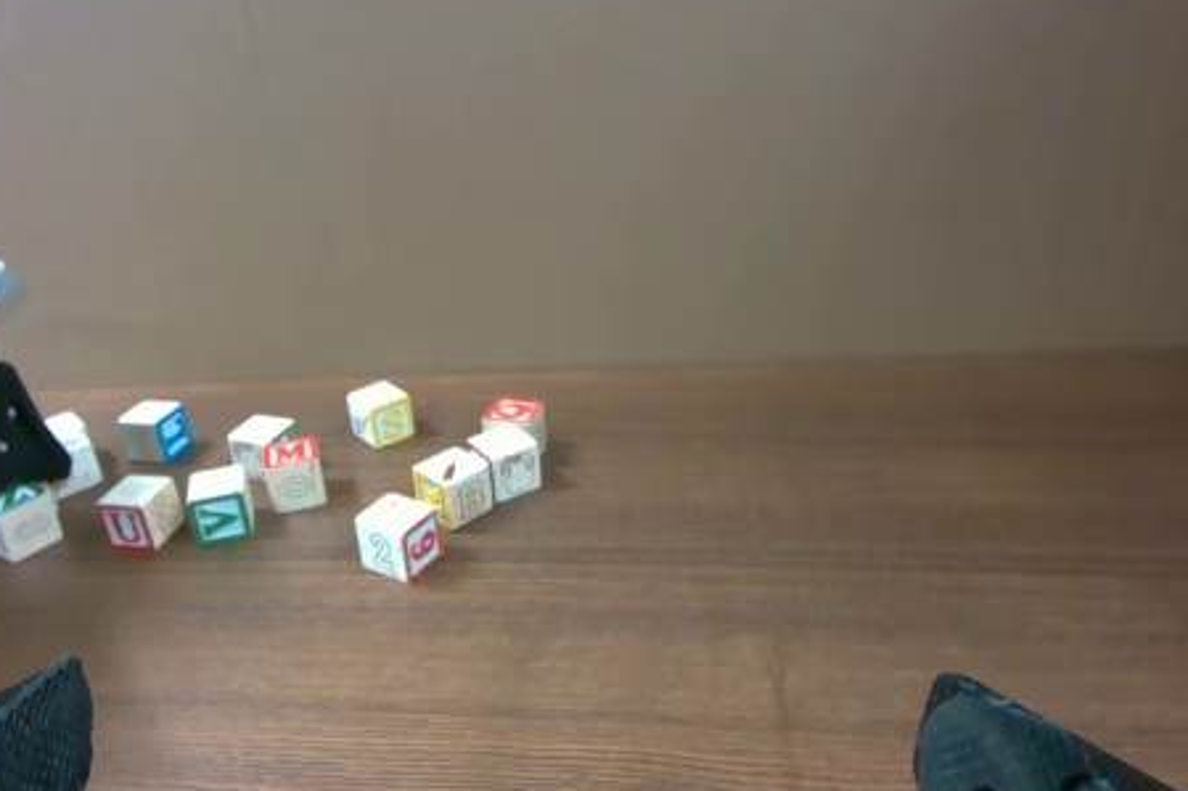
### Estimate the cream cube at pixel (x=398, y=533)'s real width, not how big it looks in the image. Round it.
0.05 meters.

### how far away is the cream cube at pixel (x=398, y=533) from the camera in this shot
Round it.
0.41 meters.

